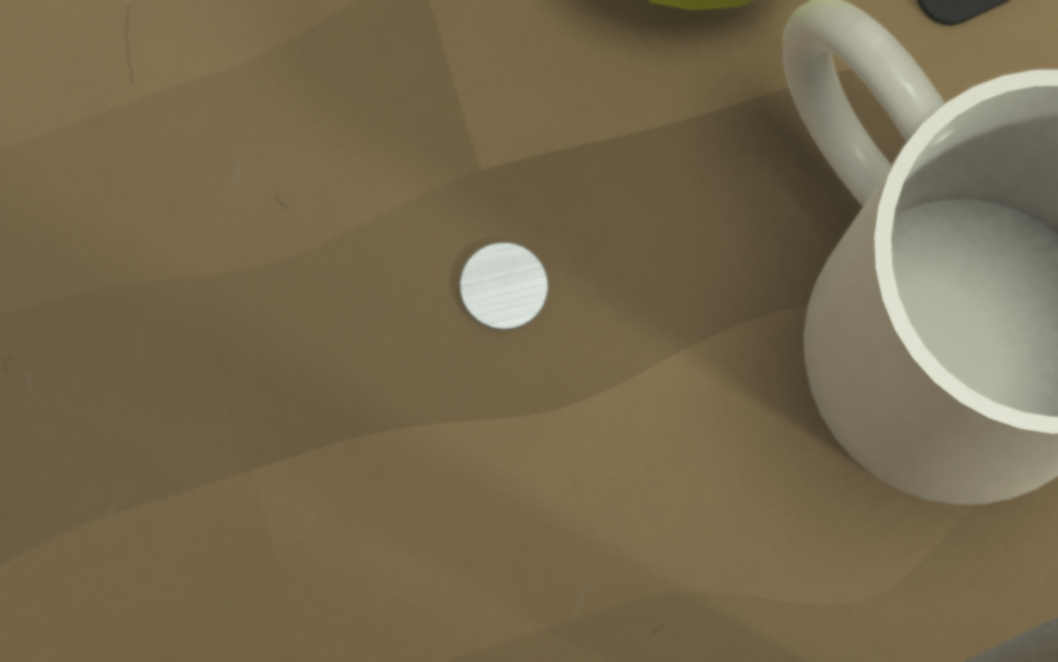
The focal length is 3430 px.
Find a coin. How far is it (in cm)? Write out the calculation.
Location: (503, 286)
Edges: (459, 286), (547, 286)
Span in pixels = 547 − 459 = 88 px
Physical span ≈ 1.8 cm
Depth = focal length × physical span ÷ span in pixels = 3430 × 1.8 ÷ 88 = 70.2 cm
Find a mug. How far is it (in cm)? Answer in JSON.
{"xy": [942, 265], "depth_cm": 72.5}
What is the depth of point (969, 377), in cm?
72.1
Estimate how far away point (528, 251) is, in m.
0.72
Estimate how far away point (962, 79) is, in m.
0.74
